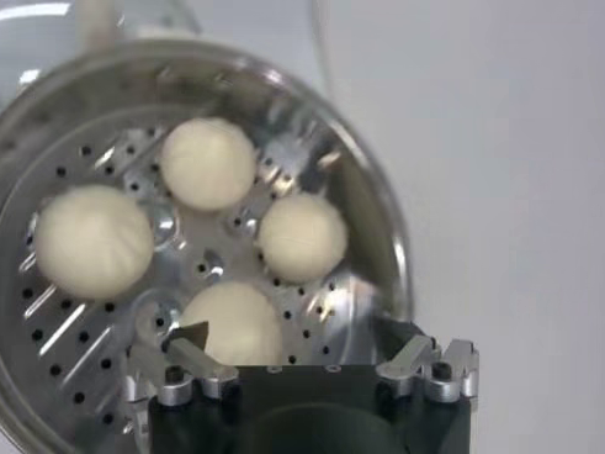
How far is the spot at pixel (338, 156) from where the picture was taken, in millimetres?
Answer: 349 mm
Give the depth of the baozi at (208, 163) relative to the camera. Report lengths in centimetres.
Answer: 30.6 cm
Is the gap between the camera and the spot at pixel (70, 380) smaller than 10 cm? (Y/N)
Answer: N
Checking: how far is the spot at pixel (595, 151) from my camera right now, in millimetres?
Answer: 466 mm
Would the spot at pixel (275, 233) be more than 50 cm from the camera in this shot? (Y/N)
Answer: N
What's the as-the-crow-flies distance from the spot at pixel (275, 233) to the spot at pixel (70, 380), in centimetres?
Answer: 17.7 cm
